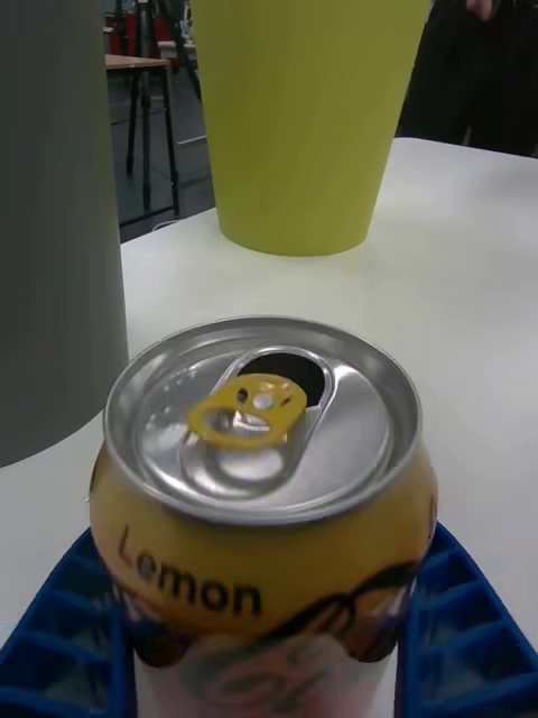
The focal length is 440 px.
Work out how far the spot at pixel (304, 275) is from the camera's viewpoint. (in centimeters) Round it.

Maybe 39 cm.

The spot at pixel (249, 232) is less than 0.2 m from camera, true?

no

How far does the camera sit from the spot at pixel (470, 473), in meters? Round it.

Depth: 0.23 m.

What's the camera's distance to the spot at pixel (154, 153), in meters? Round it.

Its depth is about 2.92 m.

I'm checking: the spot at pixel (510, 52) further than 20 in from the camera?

yes

